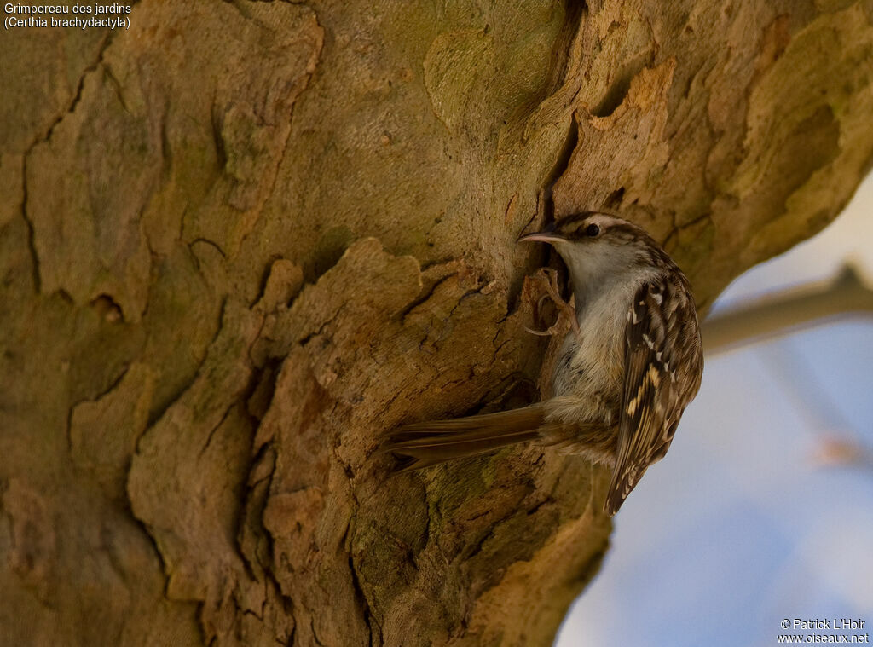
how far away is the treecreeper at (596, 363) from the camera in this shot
34.6 cm
